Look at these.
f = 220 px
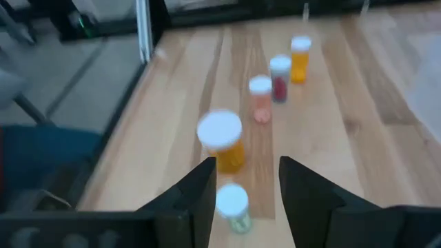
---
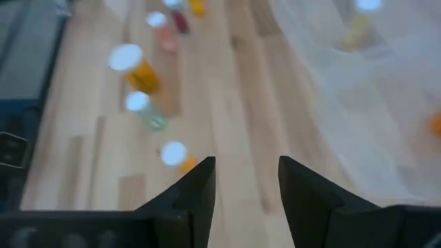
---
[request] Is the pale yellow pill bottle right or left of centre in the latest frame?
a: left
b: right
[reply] a
